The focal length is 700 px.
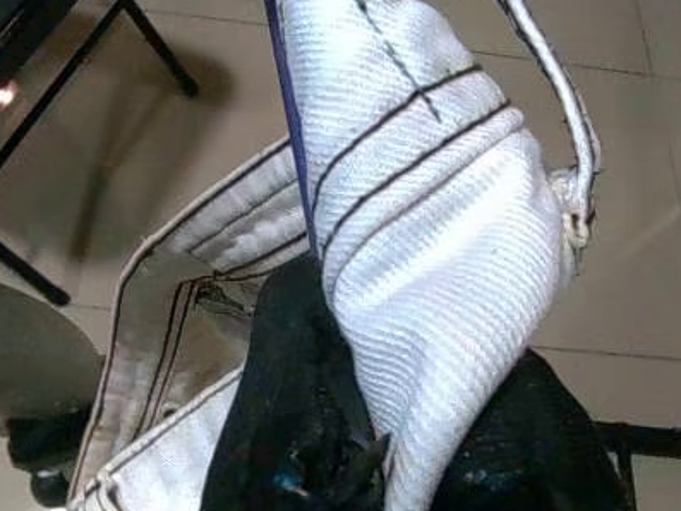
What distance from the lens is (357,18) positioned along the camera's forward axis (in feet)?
0.228

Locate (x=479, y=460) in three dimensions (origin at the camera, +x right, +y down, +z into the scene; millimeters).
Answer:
(12, 17, 57)

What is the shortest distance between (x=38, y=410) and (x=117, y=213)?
49.0cm

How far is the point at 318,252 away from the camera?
71 millimetres

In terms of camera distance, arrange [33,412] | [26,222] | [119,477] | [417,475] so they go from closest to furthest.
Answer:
[417,475]
[119,477]
[33,412]
[26,222]

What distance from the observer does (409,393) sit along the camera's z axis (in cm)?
5.9

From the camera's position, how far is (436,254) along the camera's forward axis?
6.2 centimetres

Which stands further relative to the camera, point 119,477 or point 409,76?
point 119,477

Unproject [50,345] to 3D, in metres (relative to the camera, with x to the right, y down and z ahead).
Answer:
(-0.196, 0.061, 0.473)

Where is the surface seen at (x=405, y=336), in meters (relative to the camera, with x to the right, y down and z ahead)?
(0.006, 0.007, 0.060)

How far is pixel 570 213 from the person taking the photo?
7.4 centimetres

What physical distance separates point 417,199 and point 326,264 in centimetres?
1.1

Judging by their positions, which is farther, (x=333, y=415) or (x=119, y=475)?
(x=119, y=475)

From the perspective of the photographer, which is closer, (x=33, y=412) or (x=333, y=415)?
(x=333, y=415)

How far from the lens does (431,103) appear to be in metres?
0.064

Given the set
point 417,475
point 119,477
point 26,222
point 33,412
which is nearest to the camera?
point 417,475

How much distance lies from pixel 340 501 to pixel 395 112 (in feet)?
0.114

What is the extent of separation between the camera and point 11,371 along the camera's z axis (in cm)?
42.4

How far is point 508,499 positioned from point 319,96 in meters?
0.040

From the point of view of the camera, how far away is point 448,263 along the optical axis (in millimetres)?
62

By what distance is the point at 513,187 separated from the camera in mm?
64
